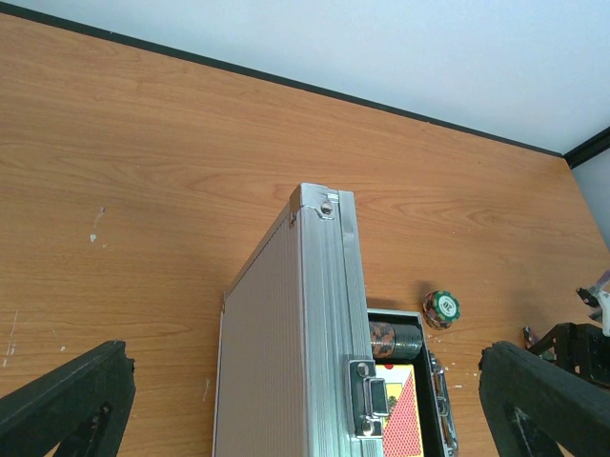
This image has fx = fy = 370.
3D dist the point at <37, 190> to the point at <602, 268> (metres): 0.894
3D dist the point at <426, 44> to the point at <270, 374> (metres): 0.556
3D dist the point at <222, 92> to the point at <317, 187> (metres): 0.387
camera depth of the point at <426, 44> (metres): 0.565
nearest to cam (the point at <270, 374>|the point at <208, 337>): point at <270, 374>
camera range to the point at <37, 190> (metres): 0.370
